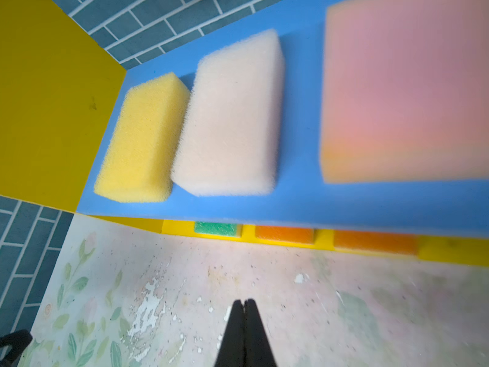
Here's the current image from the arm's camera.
If the image were rotated 90 degrees counterclockwise, would the pink sponge located at (427, 112) be above or below the yellow sponge located at (134, 176)?
A. below
B. above
B

From the viewpoint of someone facing the lens, which side is the cream sponge located at (225, 162) on when compared to the pink sponge located at (427, 112), right or left?
A. left
B. right
B

In pixel coordinates, is x of the yellow sponge located at (134, 176) minus x of the cream sponge located at (225, 162) positive or negative?
A. negative
B. positive
A

